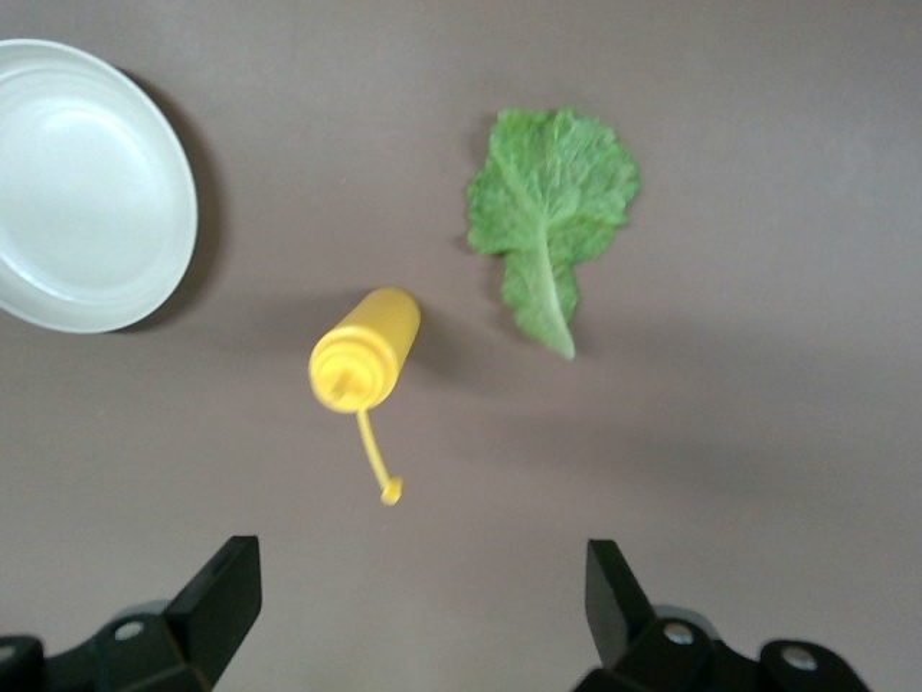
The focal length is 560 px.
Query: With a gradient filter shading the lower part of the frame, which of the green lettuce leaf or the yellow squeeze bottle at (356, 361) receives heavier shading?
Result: The yellow squeeze bottle.
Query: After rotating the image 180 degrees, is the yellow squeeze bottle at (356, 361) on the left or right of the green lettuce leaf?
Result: Right.
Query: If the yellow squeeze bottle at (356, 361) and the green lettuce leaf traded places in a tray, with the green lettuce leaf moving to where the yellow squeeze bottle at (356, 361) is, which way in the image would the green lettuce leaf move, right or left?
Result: Left.
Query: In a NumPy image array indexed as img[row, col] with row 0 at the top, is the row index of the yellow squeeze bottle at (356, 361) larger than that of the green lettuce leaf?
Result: Yes.
